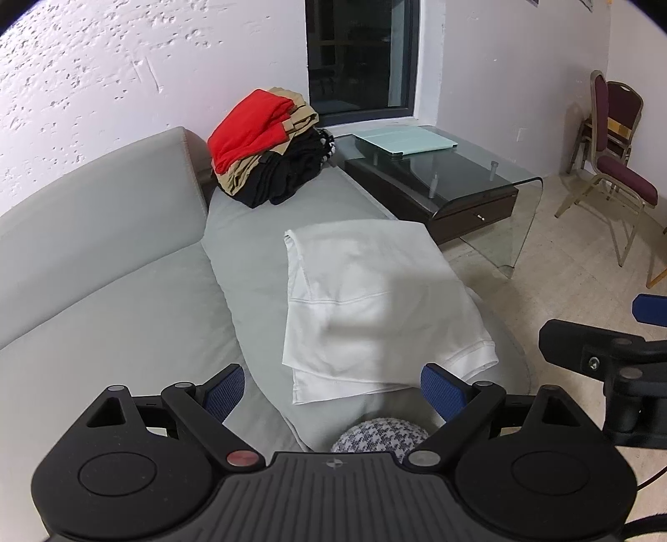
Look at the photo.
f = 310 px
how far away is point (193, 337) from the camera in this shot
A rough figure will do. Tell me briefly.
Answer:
Point (193, 337) lies at roughly 43 cm from the camera.
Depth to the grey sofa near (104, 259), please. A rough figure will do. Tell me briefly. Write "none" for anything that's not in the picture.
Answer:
Looking through the camera, the grey sofa near (104, 259) is about 49 cm away.
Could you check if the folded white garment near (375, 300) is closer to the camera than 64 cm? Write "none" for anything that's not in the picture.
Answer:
yep
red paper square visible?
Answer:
nope
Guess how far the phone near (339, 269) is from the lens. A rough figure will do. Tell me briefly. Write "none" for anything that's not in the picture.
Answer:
none
